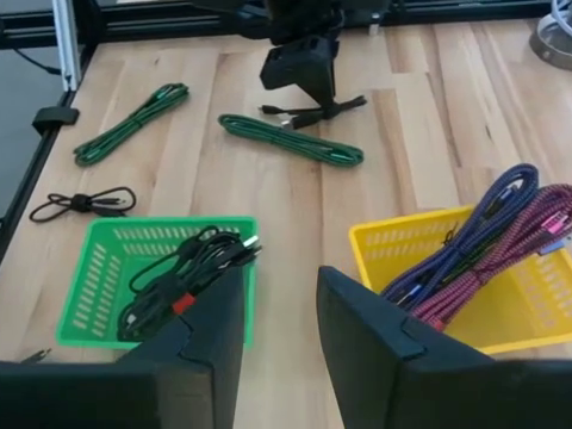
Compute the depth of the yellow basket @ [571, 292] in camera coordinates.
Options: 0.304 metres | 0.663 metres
0.304 metres
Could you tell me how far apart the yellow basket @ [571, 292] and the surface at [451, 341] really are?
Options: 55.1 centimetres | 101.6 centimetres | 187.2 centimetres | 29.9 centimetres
29.9 centimetres
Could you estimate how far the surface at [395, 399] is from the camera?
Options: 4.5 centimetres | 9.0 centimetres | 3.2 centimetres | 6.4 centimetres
6.4 centimetres
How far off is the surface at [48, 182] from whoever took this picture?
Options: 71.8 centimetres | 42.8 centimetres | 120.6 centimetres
42.8 centimetres
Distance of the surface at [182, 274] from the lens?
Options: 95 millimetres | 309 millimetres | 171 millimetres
309 millimetres
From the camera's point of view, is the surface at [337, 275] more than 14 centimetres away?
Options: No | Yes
No
